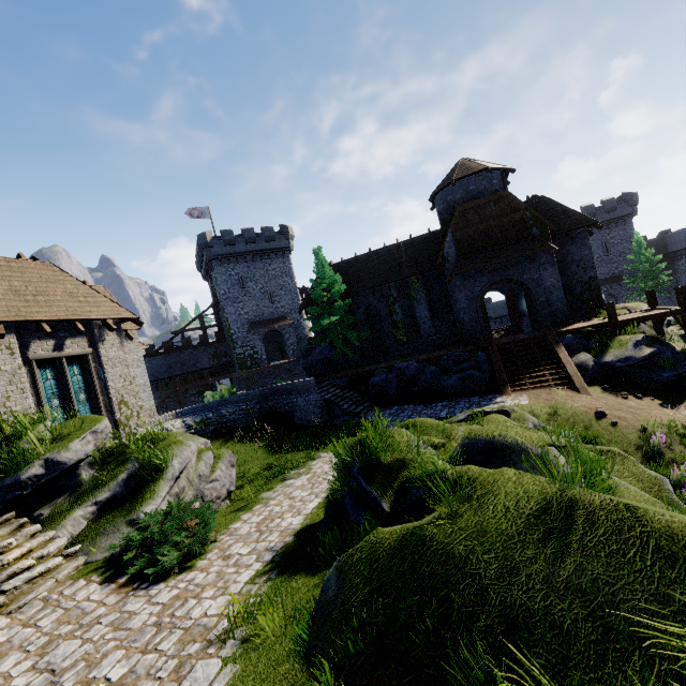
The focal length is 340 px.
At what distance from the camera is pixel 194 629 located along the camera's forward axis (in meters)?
5.15

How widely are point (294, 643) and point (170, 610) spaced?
8.72 ft

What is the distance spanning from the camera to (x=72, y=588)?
21.8ft

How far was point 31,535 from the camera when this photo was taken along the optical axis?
7.72 m

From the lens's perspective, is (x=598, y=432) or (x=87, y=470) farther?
(x=598, y=432)

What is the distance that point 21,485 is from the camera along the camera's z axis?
8.15 metres

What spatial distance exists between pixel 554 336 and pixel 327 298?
1511 centimetres

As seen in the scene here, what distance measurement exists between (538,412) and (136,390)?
59.7ft

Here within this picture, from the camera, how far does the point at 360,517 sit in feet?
21.0

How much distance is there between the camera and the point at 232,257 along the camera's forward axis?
42.3 metres

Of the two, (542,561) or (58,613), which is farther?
(58,613)

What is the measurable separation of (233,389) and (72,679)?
18.2 meters

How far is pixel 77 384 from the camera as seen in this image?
1453cm

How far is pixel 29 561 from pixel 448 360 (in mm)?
18424

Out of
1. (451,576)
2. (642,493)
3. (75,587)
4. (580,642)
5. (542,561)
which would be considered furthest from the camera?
(642,493)

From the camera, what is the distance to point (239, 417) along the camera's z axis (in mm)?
20641

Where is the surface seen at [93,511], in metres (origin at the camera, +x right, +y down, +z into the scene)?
(-6.19, 4.20, 8.52)

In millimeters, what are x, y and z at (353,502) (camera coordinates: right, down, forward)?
(205, 3207, 6910)

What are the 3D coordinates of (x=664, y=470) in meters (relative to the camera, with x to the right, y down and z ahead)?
(9.51, 3.76, 10.16)

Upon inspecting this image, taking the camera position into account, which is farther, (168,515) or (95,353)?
(95,353)

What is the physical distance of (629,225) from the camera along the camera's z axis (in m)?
47.8

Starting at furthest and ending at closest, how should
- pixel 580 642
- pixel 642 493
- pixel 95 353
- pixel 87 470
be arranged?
pixel 95 353, pixel 87 470, pixel 642 493, pixel 580 642

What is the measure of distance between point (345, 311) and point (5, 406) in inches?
828
